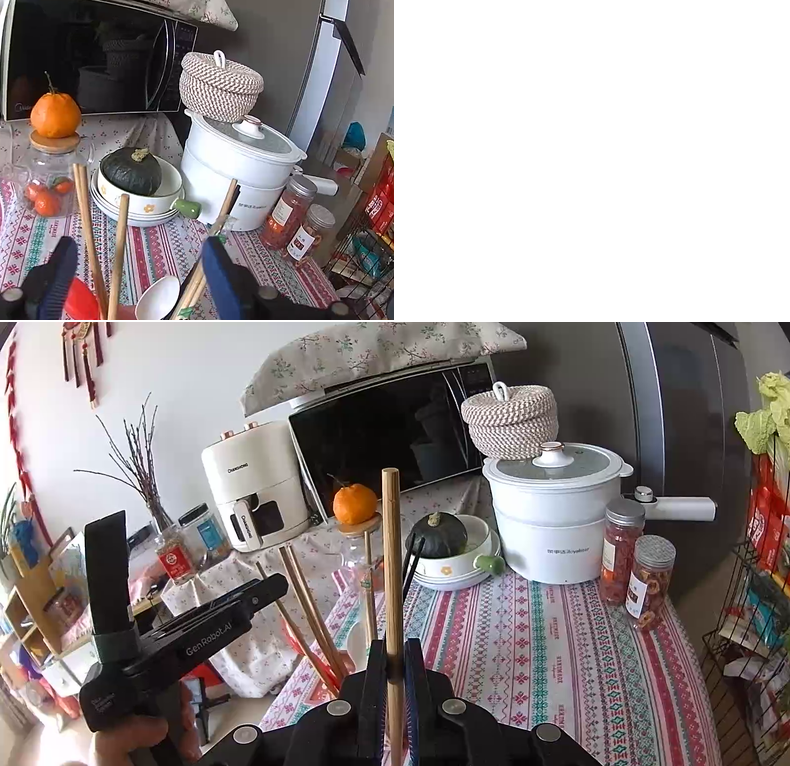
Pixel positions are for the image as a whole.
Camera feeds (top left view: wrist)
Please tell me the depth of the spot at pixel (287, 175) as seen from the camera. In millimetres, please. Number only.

472

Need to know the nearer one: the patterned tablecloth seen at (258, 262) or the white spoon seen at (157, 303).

white spoon

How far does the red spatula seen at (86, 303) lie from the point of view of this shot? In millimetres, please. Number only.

141

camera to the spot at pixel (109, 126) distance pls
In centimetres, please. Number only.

61.0

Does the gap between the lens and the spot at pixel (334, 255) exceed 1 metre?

No.

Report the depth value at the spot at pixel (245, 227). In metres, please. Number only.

0.492

